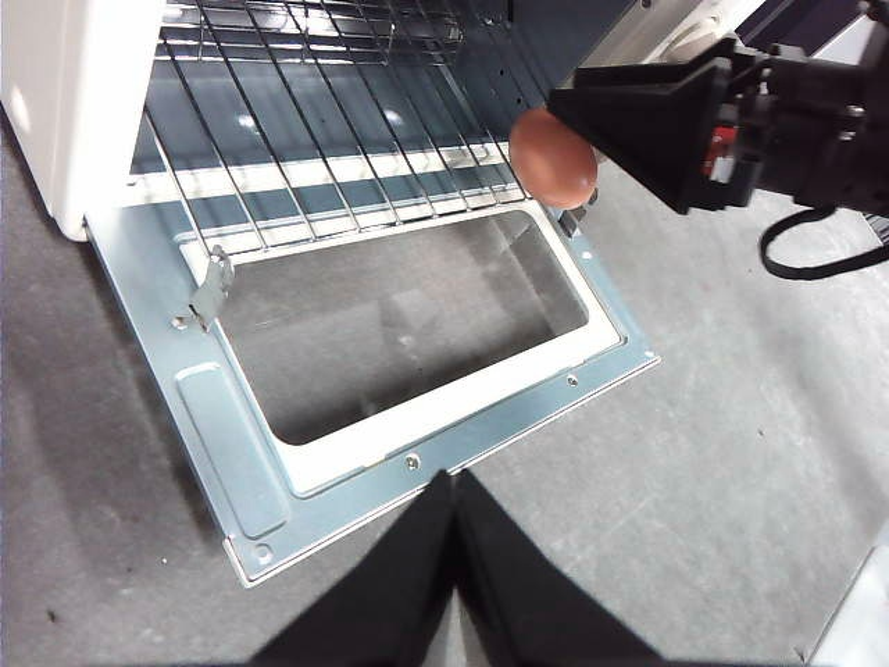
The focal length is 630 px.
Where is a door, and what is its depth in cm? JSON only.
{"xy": [418, 416], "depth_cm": 30.2}
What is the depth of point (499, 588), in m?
0.077
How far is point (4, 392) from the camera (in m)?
0.252
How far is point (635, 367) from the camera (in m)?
0.398
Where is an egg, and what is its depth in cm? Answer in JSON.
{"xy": [553, 156], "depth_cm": 31.7}
